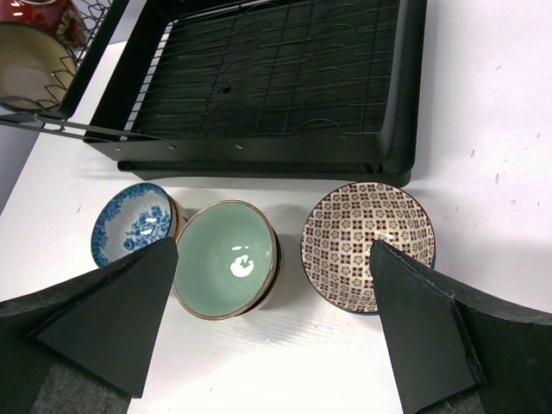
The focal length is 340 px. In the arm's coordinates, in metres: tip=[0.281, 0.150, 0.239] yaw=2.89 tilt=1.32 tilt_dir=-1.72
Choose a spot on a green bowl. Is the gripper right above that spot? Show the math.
Green bowl: pixel (227, 259)
Where the gripper would land: (354, 302)
Offset right in the picture ≈ -0.144 m
Offset up in the picture ≈ 0.058 m
Picture right, in the arm's axes = (cos(yaw), sin(yaw)) = (cos(2.89), sin(2.89)) = (-0.969, 0.249)
Picture up, in the arm's axes = (-sin(yaw), cos(yaw)) = (-0.249, -0.969)
Move = offset right · picture right + offset up · picture up = -0.144 · (-0.969, 0.249) + 0.058 · (-0.249, -0.969) = (0.125, -0.092) m
Goal = tip + move = (0.281, 0.150) + (0.125, -0.092) = (0.406, 0.058) m
Length of the move = √(0.125² + (-0.092)²) = 0.155 m
Lined up (within 0.02 m)? 0.155 ≥ 0.02, so no
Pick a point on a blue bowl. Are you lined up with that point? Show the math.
Blue bowl: pixel (134, 222)
Where the gripper would land: (354, 302)
Offset right in the picture ≈ -0.294 m
Offset up in the picture ≈ 0.125 m
Picture right, in the arm's axes = (cos(yaw), sin(yaw)) = (cos(2.89), sin(2.89)) = (-0.969, 0.249)
Picture up, in the arm's axes = (-sin(yaw), cos(yaw)) = (-0.249, -0.969)
Move = offset right · picture right + offset up · picture up = -0.294 · (-0.969, 0.249) + 0.125 · (-0.249, -0.969) = (0.254, -0.194) m
Goal = tip + move = (0.281, 0.150) + (0.254, -0.194) = (0.535, -0.044) m
Length of the move = √(0.254² + (-0.194)²) = 0.320 m
Lined up (within 0.02 m)? 0.320 ≥ 0.02, so no
